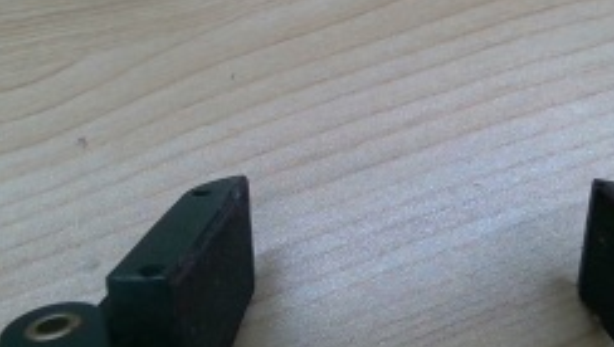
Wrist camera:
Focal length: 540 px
The depth of the surface at (x=16, y=106) exceeds that of the surface at (x=348, y=237) by 1 inch.
The camera is separated from the surface at (x=285, y=41) by 6 inches.
The distance between the lens and the surface at (x=51, y=159) is 5 inches.
The surface at (x=567, y=260) appears at a camera distance of 4 inches.
The distance between the lens and the surface at (x=270, y=162) is 5 inches.
In the real scene, the surface at (x=348, y=237) and the surface at (x=142, y=320) are separated by 2 inches, point to point.
